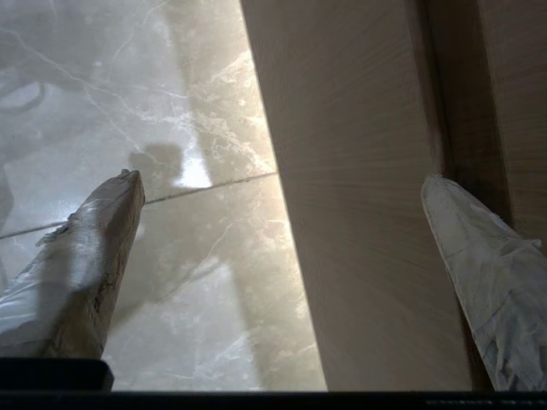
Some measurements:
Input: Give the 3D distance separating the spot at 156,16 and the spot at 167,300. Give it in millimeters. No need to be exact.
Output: Roughly 439 mm
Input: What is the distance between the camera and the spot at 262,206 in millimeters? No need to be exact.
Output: Roughly 601 mm
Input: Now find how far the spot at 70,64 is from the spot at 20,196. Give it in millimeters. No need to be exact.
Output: Roughly 208 mm
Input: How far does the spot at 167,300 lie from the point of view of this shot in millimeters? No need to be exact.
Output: Roughly 577 mm
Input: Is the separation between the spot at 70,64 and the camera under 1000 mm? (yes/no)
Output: Yes
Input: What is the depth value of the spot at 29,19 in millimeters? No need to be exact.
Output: Roughly 508 mm
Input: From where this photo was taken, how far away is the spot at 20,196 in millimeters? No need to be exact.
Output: Roughly 520 mm
